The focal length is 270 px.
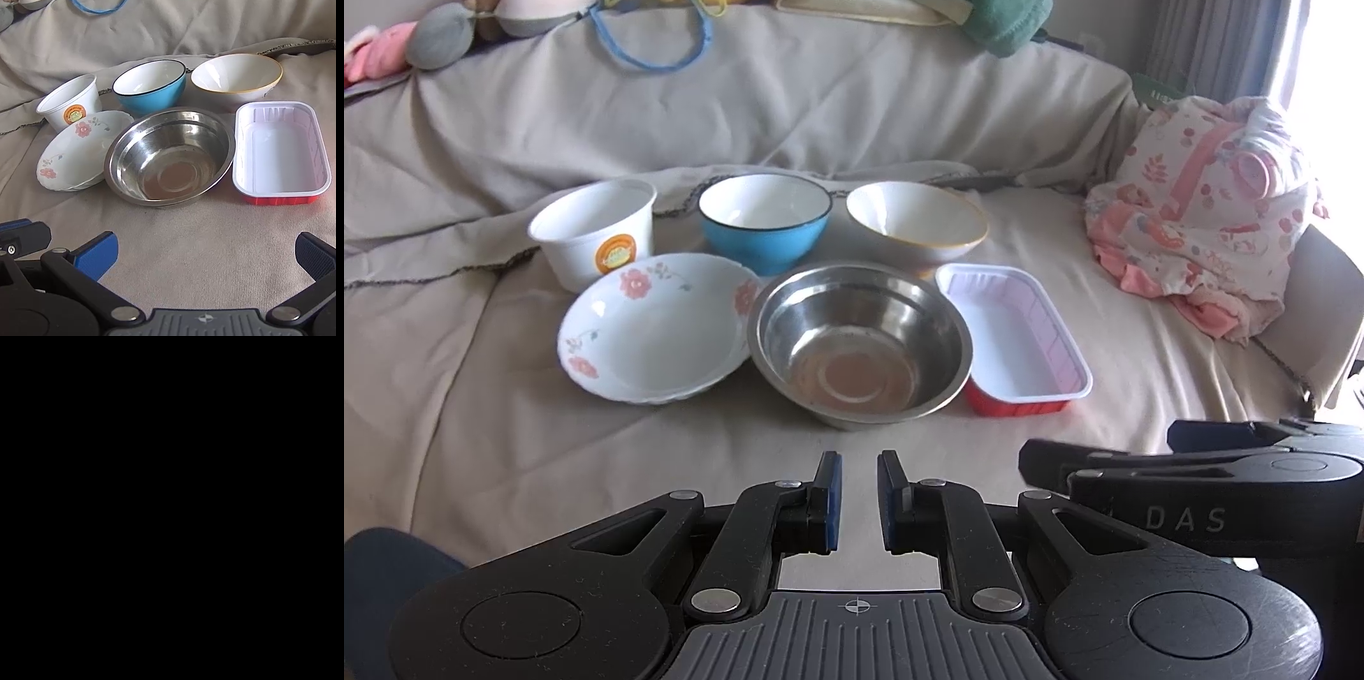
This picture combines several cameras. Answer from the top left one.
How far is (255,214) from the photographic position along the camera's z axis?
318 mm

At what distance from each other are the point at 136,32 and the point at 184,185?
1.608 feet

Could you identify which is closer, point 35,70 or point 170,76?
point 170,76

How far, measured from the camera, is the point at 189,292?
274 millimetres

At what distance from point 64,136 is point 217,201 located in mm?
330

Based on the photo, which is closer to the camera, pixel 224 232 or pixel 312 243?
pixel 312 243

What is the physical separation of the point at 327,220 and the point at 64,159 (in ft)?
1.46

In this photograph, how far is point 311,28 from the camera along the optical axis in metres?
0.59

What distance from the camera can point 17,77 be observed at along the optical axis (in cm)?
75.8

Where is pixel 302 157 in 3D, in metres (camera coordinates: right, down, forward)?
(0.189, -0.015, 0.351)

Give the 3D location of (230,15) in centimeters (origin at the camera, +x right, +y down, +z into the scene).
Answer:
(15.0, -39.3, 60.9)

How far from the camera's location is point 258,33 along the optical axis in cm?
63.4

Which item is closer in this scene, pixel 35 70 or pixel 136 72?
pixel 136 72

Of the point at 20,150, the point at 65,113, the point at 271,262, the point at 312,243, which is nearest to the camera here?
the point at 312,243

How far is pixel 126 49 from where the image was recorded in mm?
695

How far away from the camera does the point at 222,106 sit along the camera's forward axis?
16.98 inches

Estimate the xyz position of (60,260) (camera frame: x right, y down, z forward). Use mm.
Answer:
(-37, 30, 84)

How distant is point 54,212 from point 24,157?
262 mm

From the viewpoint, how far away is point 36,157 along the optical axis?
1.840ft

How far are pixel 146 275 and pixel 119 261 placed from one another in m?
0.04

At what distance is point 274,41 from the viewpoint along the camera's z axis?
61.1cm

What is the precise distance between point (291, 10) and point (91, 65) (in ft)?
1.87

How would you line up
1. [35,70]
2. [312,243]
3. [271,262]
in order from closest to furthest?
1. [312,243]
2. [271,262]
3. [35,70]
